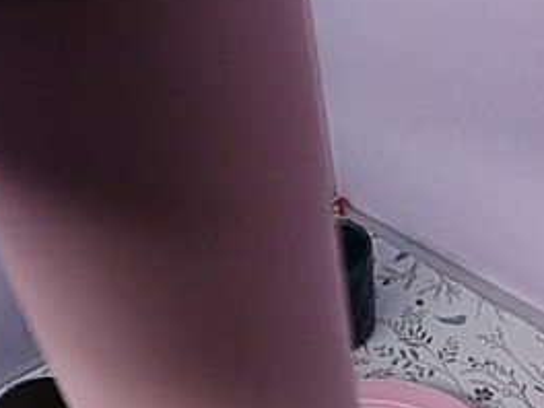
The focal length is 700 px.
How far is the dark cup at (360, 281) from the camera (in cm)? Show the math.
Actual size ≈ 9.7 cm
Edge pixels: (354, 223), (366, 338)
Size in pixels = √((366 - 354)² + (338 - 223)²) = 116 px
Distance from the camera = focal length × actual size / size in pixels = 700 × 9.7 / 116 = 58.5 cm
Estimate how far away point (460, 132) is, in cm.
60.2
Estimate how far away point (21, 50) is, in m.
0.037
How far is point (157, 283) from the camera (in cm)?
4.4
